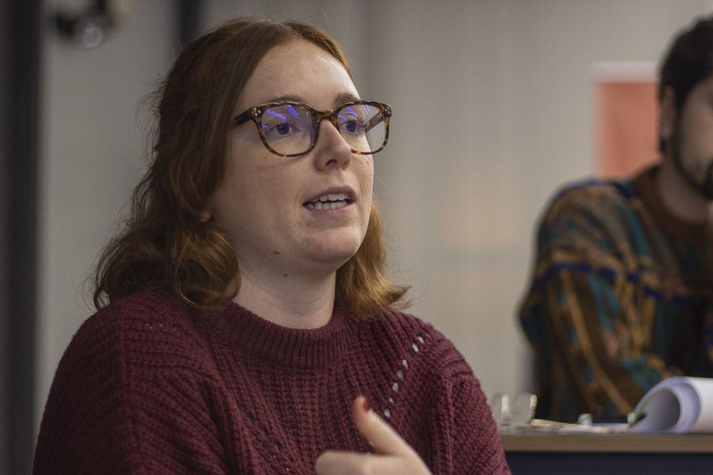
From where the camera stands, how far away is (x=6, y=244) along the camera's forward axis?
4.57 m

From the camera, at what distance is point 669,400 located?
1.91 metres

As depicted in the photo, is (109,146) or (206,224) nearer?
(206,224)

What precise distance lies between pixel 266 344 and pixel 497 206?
4963 millimetres

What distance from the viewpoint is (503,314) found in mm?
6223

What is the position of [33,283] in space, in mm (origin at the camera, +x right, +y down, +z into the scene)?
(-1123, 160, 4589)

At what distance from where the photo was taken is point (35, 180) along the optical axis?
460 cm

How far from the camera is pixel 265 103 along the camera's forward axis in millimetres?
1432

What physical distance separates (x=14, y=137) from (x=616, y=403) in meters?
2.90

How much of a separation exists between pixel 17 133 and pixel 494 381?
2.65 m

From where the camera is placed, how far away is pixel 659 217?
8.42 ft

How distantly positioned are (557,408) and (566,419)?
1.1 inches

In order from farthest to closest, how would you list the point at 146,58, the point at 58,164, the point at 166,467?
the point at 146,58
the point at 58,164
the point at 166,467

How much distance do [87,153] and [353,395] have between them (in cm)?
405

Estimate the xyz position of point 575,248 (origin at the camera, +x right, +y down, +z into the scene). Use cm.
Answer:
(42, 2, 246)

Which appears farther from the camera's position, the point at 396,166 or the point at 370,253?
the point at 396,166

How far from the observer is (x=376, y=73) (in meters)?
6.43

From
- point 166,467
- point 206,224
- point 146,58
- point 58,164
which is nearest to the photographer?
point 166,467

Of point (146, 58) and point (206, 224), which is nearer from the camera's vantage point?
point (206, 224)

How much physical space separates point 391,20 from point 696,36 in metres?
3.84

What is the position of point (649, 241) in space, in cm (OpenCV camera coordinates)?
(57, 1, 251)

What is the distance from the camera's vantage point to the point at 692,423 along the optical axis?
1.85 meters

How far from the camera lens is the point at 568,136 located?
6.25 meters
